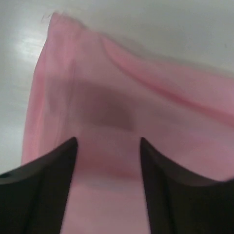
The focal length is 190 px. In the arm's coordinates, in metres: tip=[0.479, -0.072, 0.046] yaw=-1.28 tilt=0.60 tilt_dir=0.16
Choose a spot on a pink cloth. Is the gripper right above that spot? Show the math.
Pink cloth: pixel (154, 97)
Going straight down, the gripper lands at: (106, 130)
Error right in the image ≈ 0.042 m
Error up in the image ≈ 0.029 m
Image right, in the arm's axes = (cos(yaw), sin(yaw)) = (cos(-1.28), sin(-1.28)) = (0.287, -0.958)
Image up, in the arm's axes = (-sin(yaw), cos(yaw)) = (0.958, 0.287)
Move = error right × image right + error up × image up = 0.042 × (0.287, -0.958) + 0.029 × (0.958, 0.287) = (0.040, -0.032) m
Target = tip + move = (0.479, -0.072) + (0.040, -0.032) = (0.519, -0.104) m
Length of the move = √(0.040² + (-0.032)²) = 0.051 m
Lined up (within 0.02 m)? 0.051 ≥ 0.02, so no
